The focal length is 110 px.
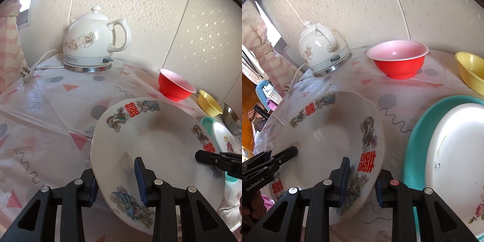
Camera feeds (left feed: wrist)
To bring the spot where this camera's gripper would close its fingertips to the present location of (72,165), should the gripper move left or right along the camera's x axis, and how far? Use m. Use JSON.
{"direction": "left", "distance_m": 0.052}

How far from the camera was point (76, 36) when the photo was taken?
197mm

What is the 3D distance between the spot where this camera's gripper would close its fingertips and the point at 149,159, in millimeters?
45

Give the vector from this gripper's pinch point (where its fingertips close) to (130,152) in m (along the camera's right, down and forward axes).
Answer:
(0.015, -0.004, 0.010)

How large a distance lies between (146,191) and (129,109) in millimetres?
115

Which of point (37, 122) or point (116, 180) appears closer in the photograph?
point (116, 180)

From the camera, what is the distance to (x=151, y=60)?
374 mm

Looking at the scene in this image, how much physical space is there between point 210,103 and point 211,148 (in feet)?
0.93

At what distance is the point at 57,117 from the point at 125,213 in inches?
5.96

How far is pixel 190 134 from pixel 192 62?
0.34m

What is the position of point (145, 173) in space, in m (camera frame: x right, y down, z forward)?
(0.021, 0.043, 0.086)

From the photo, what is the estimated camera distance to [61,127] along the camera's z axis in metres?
0.14

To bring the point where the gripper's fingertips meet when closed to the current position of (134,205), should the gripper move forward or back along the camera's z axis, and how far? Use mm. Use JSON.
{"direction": "back", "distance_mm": 53}

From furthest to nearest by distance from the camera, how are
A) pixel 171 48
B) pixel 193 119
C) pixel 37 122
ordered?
pixel 171 48 → pixel 193 119 → pixel 37 122

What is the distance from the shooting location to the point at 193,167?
0.14 meters

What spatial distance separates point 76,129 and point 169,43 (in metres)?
0.41

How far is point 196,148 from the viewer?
158 millimetres

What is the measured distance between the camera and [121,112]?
153 mm

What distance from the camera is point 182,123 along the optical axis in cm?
17.6

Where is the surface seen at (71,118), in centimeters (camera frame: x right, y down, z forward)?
(-7.3, -0.5, 15.8)

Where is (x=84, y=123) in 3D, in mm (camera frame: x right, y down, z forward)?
(-52, 4, 157)

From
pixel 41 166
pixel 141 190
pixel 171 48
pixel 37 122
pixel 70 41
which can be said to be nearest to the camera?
pixel 141 190

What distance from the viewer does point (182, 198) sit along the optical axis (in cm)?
5.9

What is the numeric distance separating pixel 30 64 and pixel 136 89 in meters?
0.54

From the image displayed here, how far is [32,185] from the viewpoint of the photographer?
0.08 meters

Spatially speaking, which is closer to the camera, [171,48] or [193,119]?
[193,119]

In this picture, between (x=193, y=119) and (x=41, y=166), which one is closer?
(x=41, y=166)
